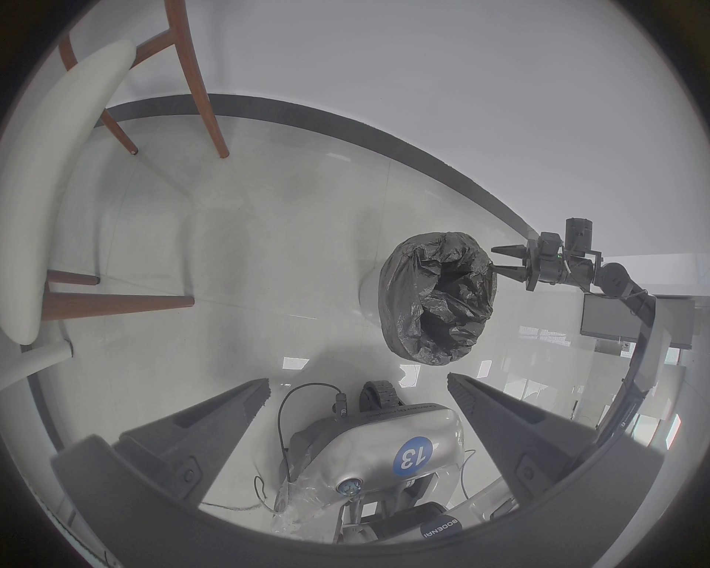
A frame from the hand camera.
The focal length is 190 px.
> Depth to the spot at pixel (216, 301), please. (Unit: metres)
Roughly 0.40 metres from the viewpoint.
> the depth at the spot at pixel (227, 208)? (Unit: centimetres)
Looks like 41 centimetres.
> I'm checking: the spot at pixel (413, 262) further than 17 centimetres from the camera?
Yes.
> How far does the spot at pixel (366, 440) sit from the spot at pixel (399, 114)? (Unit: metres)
That's roughly 0.72 metres.
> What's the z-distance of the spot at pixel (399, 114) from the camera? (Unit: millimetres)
It's roughly 372 millimetres from the lens.
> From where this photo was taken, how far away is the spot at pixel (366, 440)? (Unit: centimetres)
Approximately 29 centimetres.
